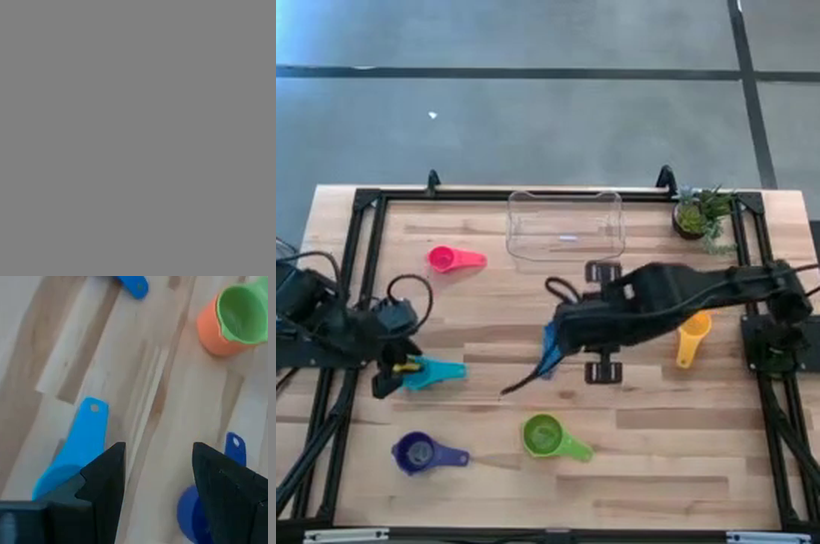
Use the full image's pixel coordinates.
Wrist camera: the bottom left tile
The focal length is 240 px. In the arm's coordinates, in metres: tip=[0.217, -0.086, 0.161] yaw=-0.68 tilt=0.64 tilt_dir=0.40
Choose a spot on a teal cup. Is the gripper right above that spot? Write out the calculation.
Teal cup: at (76, 451)
Going straight down, the gripper lands at: (99, 459)
Error right in the image ≈ -0.029 m
Error up in the image ≈ 0.007 m
Image right, in the arm's axes = (cos(yaw), sin(yaw)) = (cos(-0.68), sin(-0.68)) = (0.778, -0.629)
Image up, in the arm's axes = (-sin(yaw), cos(yaw)) = (0.629, 0.778)
Move = error right · image right + error up · image up = -0.029 · (0.778, -0.629) + 0.007 · (0.629, 0.778) = (-0.018, 0.024) m
Target = tip + move = (0.217, -0.086) + (-0.018, 0.024) = (0.199, -0.062) m
Distance to move = √((-0.018)² + 0.024²) = 0.030 m
Lined up (within 0.02 m)? 0.030 ≥ 0.02, so no
